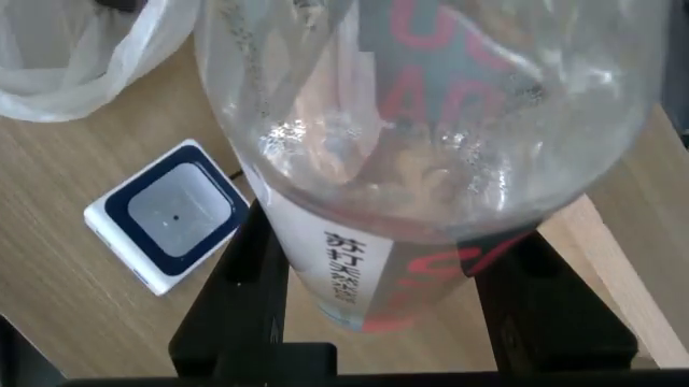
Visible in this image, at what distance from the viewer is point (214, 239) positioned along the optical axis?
1.133 feet

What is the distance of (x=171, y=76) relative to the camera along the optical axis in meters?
0.405

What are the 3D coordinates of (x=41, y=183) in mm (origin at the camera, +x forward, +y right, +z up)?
(325, -282, 8)

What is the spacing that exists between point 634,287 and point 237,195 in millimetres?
423

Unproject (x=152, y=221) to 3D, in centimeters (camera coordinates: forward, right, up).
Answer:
(31.7, -17.3, -2.7)

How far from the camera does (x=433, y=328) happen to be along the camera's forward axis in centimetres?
53.1

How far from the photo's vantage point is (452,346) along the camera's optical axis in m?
0.541

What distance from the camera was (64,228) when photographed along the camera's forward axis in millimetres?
327

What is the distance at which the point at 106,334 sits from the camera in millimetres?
327

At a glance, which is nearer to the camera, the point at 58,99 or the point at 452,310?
the point at 58,99

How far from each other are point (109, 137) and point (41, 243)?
11.7 cm

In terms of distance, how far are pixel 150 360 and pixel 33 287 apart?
0.398 ft

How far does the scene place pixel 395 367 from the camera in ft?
1.582

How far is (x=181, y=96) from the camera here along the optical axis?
40.5 centimetres

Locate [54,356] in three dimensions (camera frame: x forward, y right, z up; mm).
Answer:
(307, -255, -145)

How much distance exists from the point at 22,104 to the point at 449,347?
595 mm

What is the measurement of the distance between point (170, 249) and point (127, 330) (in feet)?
0.310

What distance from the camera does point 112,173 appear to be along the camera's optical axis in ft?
1.164

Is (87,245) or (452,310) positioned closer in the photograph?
(87,245)

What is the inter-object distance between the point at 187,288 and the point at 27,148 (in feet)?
0.650

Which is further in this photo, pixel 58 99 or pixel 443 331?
pixel 443 331
